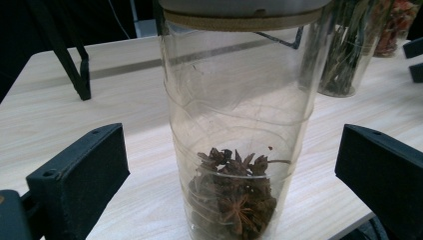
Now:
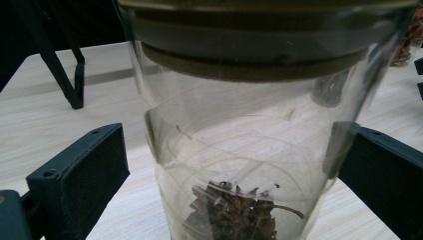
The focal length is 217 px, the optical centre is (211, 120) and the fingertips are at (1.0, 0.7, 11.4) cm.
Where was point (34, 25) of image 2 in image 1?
[48, 21]
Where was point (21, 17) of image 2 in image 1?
[37, 14]
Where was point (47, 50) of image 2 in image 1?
[59, 45]
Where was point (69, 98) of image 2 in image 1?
[78, 90]
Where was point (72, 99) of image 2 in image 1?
[81, 91]
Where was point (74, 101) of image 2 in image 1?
[82, 93]
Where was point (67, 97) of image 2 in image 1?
[76, 89]
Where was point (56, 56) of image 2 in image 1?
[67, 51]
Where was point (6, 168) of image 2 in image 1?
[26, 151]
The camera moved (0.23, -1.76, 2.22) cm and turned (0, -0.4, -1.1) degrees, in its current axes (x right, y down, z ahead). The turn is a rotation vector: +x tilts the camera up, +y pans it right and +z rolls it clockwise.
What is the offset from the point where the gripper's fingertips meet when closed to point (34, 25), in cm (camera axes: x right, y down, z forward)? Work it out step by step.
Same point in image 1: (48, 21)
Lens distortion: small
Without the rotation = (48, 21) rotated by (0, 0.4, 1.1) degrees = (52, 18)
Disparity in x = 52 - 34 = 18 px
Pixels from centre = 52 - 211 = -159 px
Depth = (focal length * move right - pixels from centre * move ahead) / disparity = (217 * 0.23 - (-159) * 2.22) / 18 = (49.91 - (-352.98)) / 18 = 402.89 / 18 = 22.4 cm
Right of the camera: about -18.5 cm
Down from the camera: about -9.8 cm
Offset = (right, down, depth) - fingertips = (-18.5, -9.8, 22.4) - (1.0, 0.7, 11.4) = (-19.5, -10.5, 11.0) cm
Would closing now pinch that exact spot? no
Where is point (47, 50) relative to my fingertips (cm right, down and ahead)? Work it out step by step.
Same point in image 1: (59, 45)
Lens distortion: small
Without the rotation = (59, 45) rotated by (0, 0.4, 1.1) degrees = (63, 42)
Disparity in x = 63 - 47 = 16 px
Pixels from centre = 63 - 211 = -148 px
Depth = (focal length * move right - pixels from centre * move ahead) / disparity = (217 * 0.23 - (-148) * 2.22) / 16 = (49.91 - (-328.56)) / 16 = 378.47 / 16 = 23.7 cm
Right of the camera: about -18.1 cm
Down from the camera: about -7.7 cm
Offset = (right, down, depth) - fingertips = (-18.1, -7.7, 23.7) - (1.0, 0.7, 11.4) = (-19.1, -8.4, 12.3) cm
Would closing now pinch that exact spot? no
